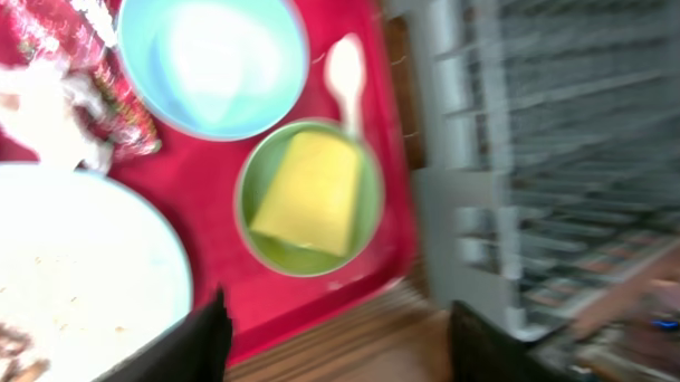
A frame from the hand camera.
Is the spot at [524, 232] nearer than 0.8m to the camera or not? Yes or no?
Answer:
Yes
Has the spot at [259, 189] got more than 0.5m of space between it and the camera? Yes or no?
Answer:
No
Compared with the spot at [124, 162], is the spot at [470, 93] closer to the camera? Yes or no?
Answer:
No
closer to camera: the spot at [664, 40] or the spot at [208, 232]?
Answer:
The spot at [208, 232]
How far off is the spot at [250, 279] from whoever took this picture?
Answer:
~0.304m
